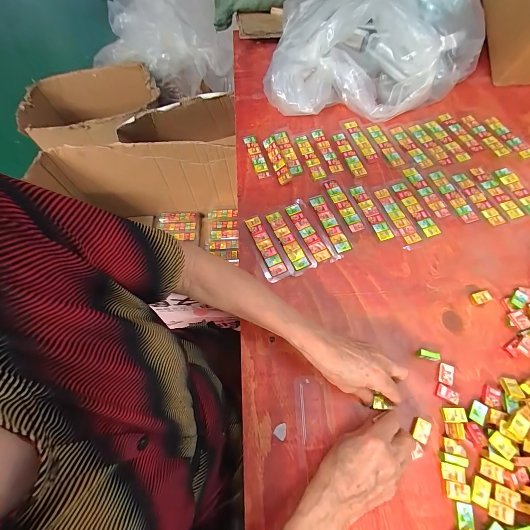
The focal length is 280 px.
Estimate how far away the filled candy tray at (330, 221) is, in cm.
48.3
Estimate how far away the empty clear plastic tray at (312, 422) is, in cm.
35.8
